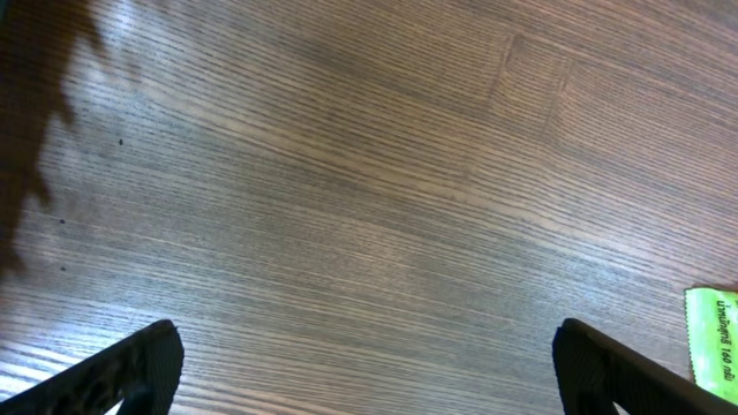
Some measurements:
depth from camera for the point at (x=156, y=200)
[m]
0.177

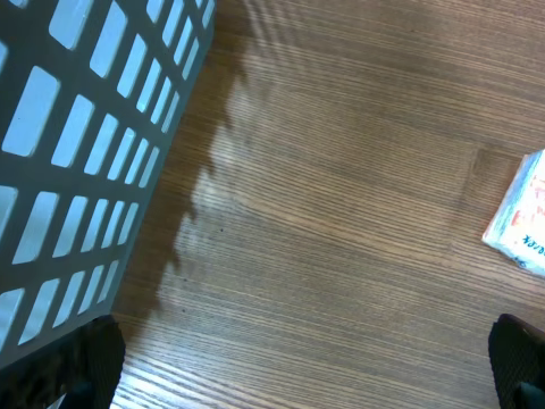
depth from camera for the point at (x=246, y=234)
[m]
0.277

